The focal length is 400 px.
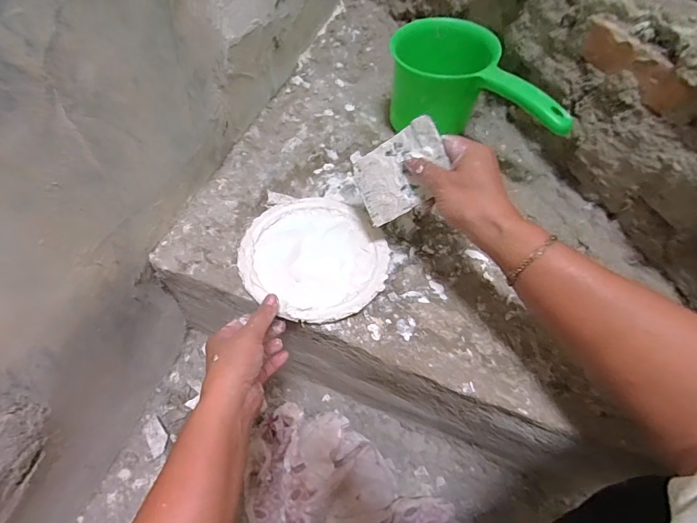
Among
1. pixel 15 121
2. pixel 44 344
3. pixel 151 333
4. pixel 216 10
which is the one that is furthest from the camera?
pixel 151 333

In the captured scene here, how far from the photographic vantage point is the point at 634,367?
302 millimetres

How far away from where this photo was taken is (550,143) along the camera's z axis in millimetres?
542

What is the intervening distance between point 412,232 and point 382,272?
8.0cm

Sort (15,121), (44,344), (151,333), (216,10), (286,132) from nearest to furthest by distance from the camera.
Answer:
(15,121), (44,344), (216,10), (151,333), (286,132)

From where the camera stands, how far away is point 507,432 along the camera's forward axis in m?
0.455

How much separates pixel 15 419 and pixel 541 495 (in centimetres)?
63.5

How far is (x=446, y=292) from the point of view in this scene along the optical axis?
0.469 m

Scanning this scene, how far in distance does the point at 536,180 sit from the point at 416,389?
0.317 metres

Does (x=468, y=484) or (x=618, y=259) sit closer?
(x=618, y=259)

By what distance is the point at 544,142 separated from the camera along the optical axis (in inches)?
21.85

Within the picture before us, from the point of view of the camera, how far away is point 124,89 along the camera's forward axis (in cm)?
34.8

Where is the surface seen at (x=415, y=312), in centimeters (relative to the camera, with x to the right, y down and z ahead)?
(7.3, 5.7, 45.3)

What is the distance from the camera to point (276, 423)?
583 mm

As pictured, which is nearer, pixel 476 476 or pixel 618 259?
pixel 618 259

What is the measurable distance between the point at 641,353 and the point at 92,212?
1.531 ft

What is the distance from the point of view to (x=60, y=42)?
0.915 ft

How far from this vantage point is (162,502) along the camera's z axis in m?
0.276

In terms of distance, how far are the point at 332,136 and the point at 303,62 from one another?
187 mm

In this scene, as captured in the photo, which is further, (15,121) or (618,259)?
(618,259)

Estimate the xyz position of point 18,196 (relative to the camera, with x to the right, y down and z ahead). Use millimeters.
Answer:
(-259, -51, 287)

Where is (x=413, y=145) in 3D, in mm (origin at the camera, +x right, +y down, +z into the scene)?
(66, -121, 420)

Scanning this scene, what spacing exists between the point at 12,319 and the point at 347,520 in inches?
17.14
